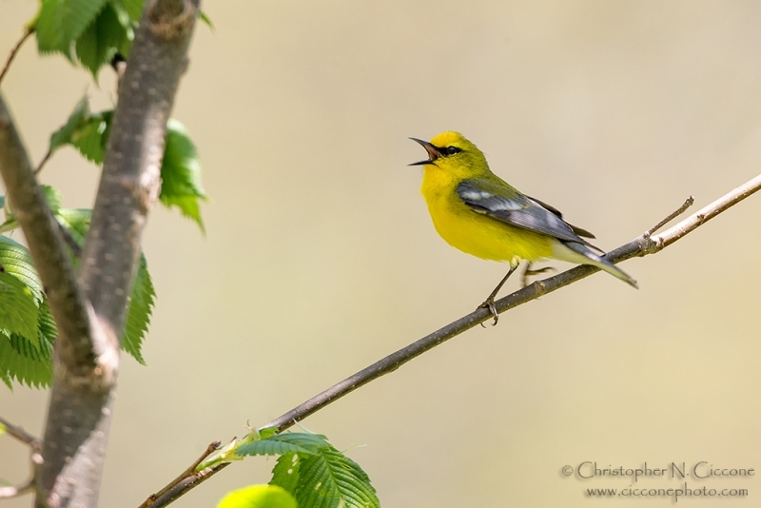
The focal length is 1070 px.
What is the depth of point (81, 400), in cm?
36.6
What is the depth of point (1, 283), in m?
0.417
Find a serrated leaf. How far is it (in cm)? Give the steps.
Position in the image: (182, 173)
Edges: (173, 119), (202, 230)
Apparent size = √((202 − 173)² + (230 − 119)²) = 115 px
Physical size ≈ 4.3 cm
Depth = focal length × physical size / apparent size = 1070 × 4.3 / 115 = 40.0 cm
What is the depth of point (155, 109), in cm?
37.1
